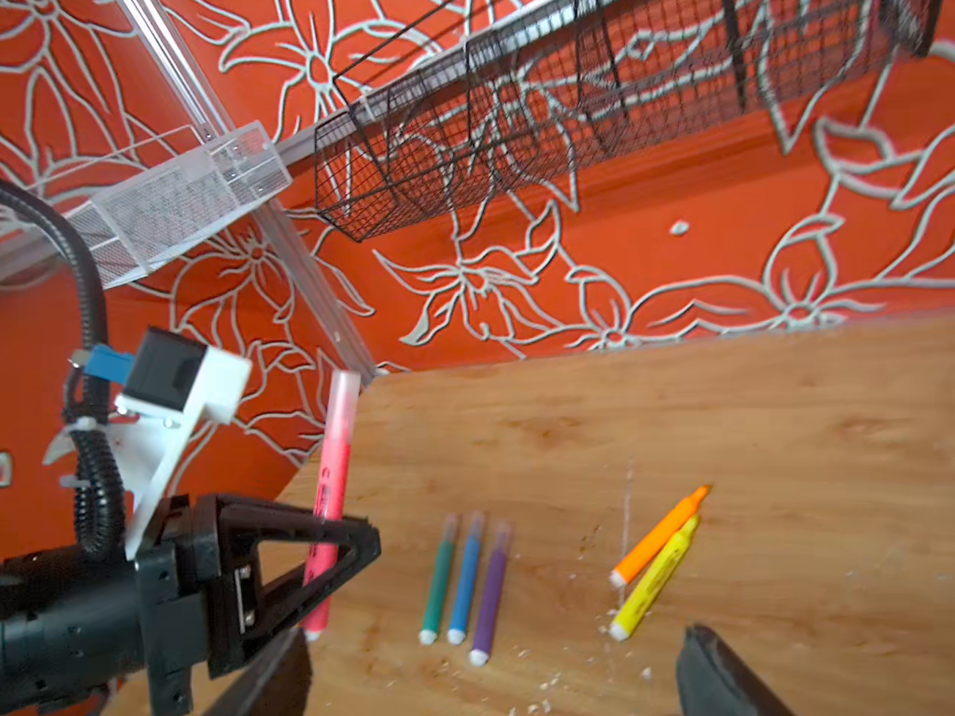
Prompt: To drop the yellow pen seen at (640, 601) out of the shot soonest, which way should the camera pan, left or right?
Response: left

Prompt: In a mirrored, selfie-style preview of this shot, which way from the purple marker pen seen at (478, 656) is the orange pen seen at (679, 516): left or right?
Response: left

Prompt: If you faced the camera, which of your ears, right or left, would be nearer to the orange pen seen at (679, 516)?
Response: left

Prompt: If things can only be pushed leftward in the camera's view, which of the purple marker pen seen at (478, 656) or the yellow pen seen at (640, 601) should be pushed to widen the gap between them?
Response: the purple marker pen

